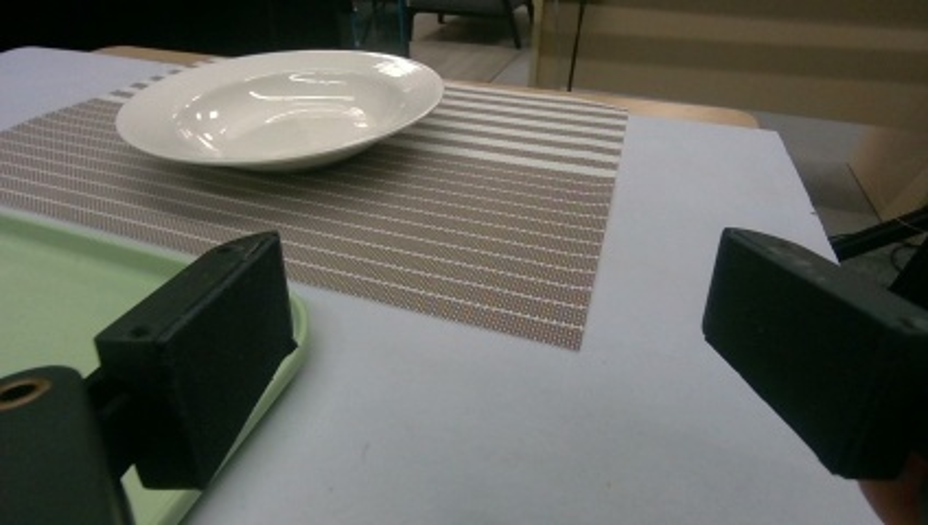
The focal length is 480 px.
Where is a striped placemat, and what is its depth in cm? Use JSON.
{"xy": [471, 230], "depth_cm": 26.0}
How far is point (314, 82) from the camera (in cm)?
39.2
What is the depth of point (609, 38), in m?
1.365
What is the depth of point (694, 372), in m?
0.183
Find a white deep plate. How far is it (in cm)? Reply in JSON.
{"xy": [272, 103], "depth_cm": 38.0}
